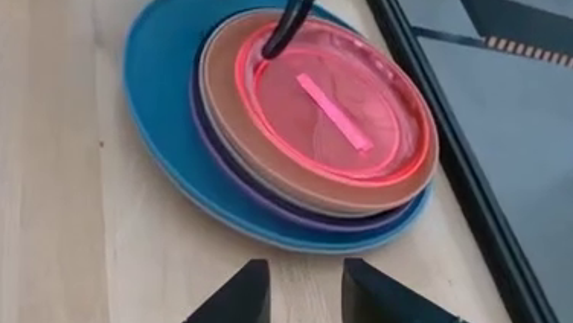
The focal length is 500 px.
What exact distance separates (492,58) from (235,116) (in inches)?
97.39

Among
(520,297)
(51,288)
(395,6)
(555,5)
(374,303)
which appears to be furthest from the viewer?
(555,5)

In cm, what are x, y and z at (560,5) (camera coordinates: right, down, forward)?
(170.0, -97.0, 322.8)

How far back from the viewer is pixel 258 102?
35.0 cm

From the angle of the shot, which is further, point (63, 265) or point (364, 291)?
point (63, 265)

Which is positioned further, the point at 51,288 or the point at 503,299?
the point at 503,299

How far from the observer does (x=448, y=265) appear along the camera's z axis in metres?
0.389

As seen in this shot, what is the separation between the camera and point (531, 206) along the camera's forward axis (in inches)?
76.19

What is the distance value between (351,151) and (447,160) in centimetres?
13.3

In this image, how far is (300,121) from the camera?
36.1cm

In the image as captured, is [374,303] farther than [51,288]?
No

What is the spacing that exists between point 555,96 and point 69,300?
2.714 m

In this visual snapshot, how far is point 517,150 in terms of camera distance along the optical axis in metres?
2.126

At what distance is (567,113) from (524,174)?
25.51 inches

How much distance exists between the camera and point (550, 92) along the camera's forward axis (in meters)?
2.534

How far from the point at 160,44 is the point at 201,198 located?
0.451ft

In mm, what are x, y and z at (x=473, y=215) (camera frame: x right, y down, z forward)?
(157, 46, 424)

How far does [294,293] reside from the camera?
0.322 m

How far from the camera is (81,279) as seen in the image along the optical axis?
27.1cm

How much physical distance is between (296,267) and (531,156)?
6.793 ft

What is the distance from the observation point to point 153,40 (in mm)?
374

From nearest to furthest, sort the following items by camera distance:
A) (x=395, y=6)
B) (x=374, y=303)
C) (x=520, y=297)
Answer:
(x=374, y=303)
(x=520, y=297)
(x=395, y=6)

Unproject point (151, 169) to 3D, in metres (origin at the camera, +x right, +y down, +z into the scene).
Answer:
(-0.093, 0.006, 0.333)
